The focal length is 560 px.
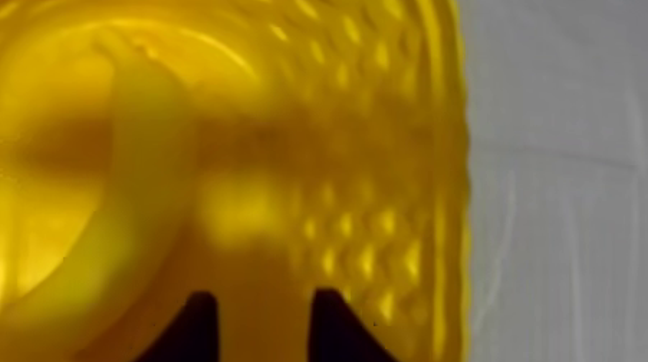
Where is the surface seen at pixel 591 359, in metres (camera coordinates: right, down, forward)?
(0.162, 0.105, 0.296)

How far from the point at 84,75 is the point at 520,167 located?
22.5cm

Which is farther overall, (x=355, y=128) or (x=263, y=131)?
(x=263, y=131)

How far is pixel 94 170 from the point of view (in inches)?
8.52

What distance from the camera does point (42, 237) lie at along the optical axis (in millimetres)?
205

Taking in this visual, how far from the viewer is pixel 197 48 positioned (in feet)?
0.76

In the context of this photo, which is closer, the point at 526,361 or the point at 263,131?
the point at 263,131

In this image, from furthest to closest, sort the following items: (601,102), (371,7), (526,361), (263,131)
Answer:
1. (601,102)
2. (526,361)
3. (263,131)
4. (371,7)

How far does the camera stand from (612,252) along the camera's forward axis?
31.3 centimetres

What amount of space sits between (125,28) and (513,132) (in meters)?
0.21

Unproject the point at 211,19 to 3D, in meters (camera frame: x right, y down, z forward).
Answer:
(-0.046, -0.068, 0.223)

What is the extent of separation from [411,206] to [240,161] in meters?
0.09

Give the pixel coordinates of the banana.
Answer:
(117, 209)

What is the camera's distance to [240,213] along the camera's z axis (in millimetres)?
237

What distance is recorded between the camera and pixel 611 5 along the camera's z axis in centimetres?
34.9

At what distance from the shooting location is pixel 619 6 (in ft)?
1.16

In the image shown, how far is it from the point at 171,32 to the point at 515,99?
0.615 ft

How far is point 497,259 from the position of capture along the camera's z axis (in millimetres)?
280

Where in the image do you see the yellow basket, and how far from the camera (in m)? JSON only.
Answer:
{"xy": [391, 151], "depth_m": 0.198}
